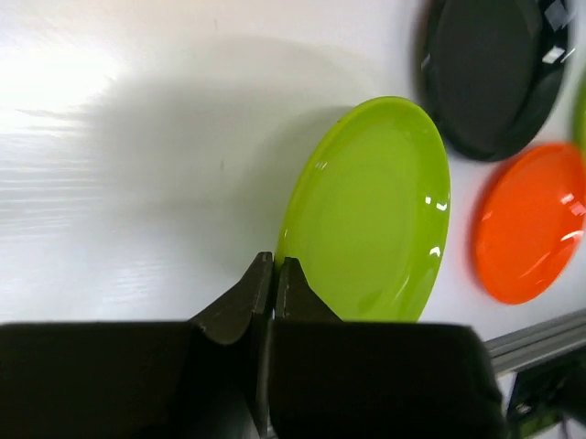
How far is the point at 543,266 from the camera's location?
0.36 m

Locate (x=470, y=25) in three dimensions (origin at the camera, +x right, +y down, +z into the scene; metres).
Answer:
(0.124, -0.139, 0.249)

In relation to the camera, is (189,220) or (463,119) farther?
(463,119)

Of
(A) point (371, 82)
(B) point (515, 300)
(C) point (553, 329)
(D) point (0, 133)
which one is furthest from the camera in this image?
(C) point (553, 329)

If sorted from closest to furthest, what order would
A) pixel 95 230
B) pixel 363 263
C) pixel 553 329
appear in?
1. pixel 95 230
2. pixel 363 263
3. pixel 553 329

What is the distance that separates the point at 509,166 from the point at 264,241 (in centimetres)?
22.7

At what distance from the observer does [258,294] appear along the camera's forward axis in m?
0.10

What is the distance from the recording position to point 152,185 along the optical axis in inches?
7.55

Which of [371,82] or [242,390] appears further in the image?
[371,82]

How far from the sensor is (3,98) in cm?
15.7

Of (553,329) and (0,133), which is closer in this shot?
(0,133)

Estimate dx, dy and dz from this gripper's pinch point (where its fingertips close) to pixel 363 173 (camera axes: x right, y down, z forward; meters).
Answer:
(0.043, -0.043, 0.039)

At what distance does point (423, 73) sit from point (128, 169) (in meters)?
0.20

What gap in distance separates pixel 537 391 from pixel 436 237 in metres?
0.33

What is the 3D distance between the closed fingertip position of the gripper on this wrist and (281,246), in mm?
8

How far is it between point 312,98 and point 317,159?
7.4cm

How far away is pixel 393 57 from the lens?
23.4 centimetres

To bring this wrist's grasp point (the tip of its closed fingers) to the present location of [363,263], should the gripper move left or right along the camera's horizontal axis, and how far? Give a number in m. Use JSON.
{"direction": "right", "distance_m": 0.047}

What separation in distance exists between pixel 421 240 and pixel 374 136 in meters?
0.09

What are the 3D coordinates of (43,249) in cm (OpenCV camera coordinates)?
(-12.5, 1.3, 17.8)

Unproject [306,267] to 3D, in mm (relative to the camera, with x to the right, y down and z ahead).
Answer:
(7, 22, 179)

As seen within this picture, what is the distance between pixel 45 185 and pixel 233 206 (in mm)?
95

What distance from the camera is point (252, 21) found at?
0.631ft

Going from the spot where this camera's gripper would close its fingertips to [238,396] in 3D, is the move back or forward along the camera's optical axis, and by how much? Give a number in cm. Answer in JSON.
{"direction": "back", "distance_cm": 8.8}

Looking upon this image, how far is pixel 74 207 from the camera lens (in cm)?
17.9

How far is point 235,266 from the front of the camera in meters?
0.22

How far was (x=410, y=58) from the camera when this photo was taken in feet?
0.79
